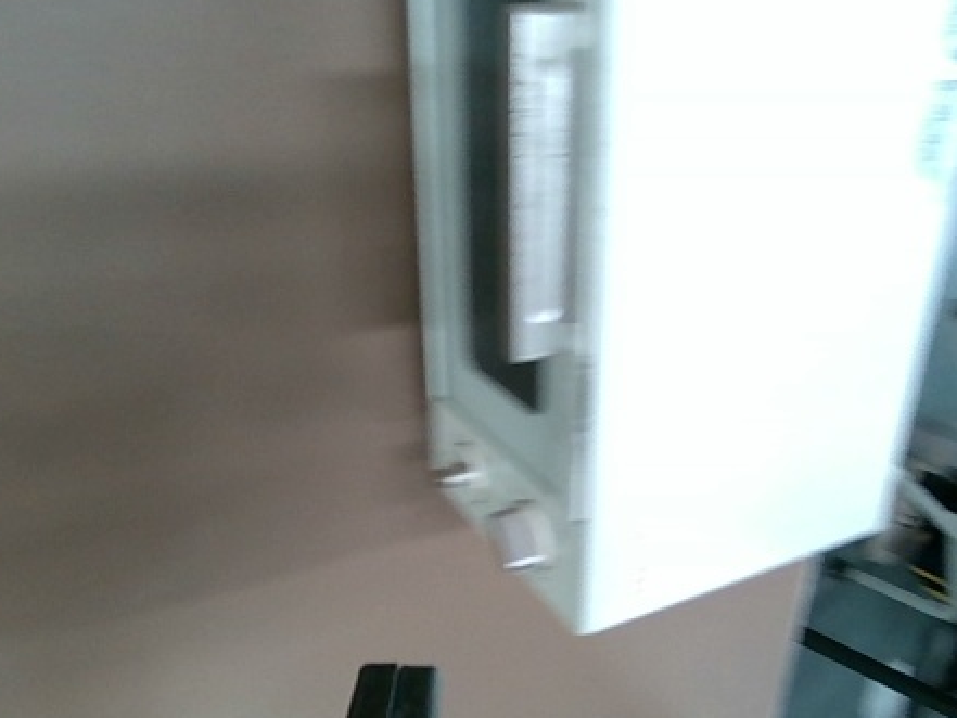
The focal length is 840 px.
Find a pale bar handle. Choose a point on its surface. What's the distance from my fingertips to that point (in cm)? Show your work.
Where the fingertips would meet: at (410, 698), depth ≈ 15.5 cm
Pale bar handle: at (543, 181), depth ≈ 31.5 cm
Ahead = object depth − fingertip depth = 31.5 − 15.5 = 16.0 cm
Right of the fingertips ≈ 4.0 cm
Down from the fingertips ≈ -14.0 cm
Total distance = √(ahead² + right² + down²) = √(16.0² + 4.0² + (-14.0)²) = 21.6 cm
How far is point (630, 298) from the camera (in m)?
0.34
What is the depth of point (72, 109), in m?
0.40
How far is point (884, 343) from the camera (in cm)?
41.5
